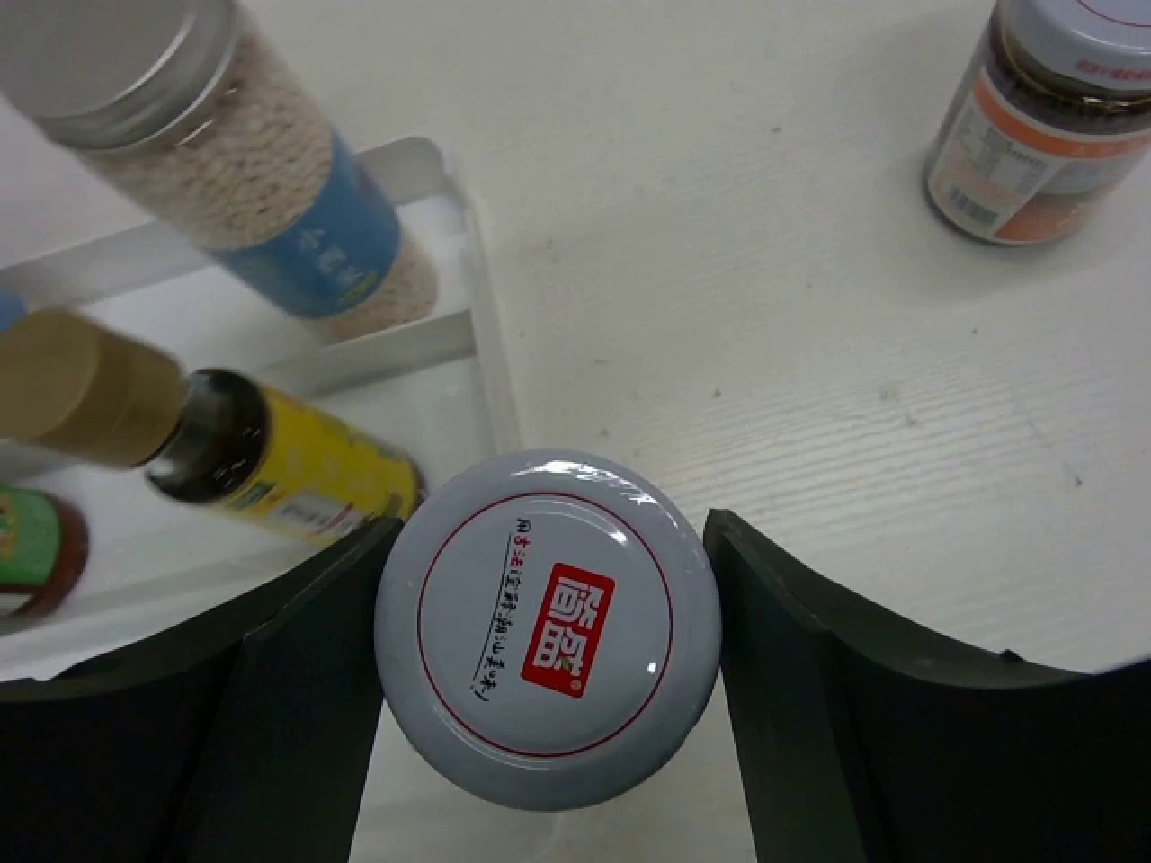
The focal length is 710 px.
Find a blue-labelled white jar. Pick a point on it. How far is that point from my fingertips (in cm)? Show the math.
Where the fingertips would meet: pixel (555, 529), depth ≈ 14.9 cm
Blue-labelled white jar: pixel (169, 97), depth ≈ 16.2 cm
Forward = object depth − fingertip depth = 16.2 − 14.9 = 1.3 cm
Right of the fingertips ≈ -9.0 cm
Down from the fingertips ≈ -9.8 cm
Distance = √(forward² + right² + down²) = √(1.3² + (-9.0)² + (-9.8)²) = 13.4 cm
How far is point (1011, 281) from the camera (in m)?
0.258
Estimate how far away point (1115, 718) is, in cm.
3.9
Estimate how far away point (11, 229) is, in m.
0.362
